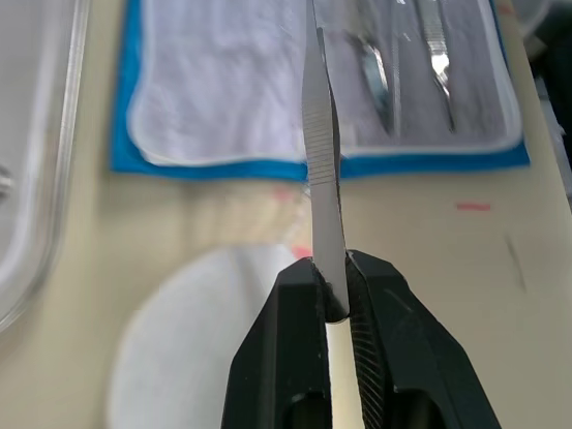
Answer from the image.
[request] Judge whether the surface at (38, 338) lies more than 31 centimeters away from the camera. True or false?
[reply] False.
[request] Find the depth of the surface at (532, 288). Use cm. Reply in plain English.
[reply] The depth of the surface at (532, 288) is 17.1 centimeters.
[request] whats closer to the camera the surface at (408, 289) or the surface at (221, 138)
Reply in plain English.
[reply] When the surface at (408, 289) and the surface at (221, 138) are compared by distance to the camera, the closer is the surface at (408, 289).
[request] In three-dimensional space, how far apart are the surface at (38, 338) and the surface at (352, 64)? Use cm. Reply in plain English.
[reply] A straight line from the surface at (38, 338) to the surface at (352, 64) would be 17.8 centimeters long.
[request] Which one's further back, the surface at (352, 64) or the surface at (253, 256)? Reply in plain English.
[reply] Of the surface at (352, 64) and the surface at (253, 256), the more distant from the viewpoint is the surface at (352, 64).
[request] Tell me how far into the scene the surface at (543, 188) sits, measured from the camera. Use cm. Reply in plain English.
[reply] The depth at the surface at (543, 188) is 18.4 centimeters.
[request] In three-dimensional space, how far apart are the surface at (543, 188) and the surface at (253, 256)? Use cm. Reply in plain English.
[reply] The Euclidean distance from the surface at (543, 188) to the surface at (253, 256) measures 13.6 centimeters.
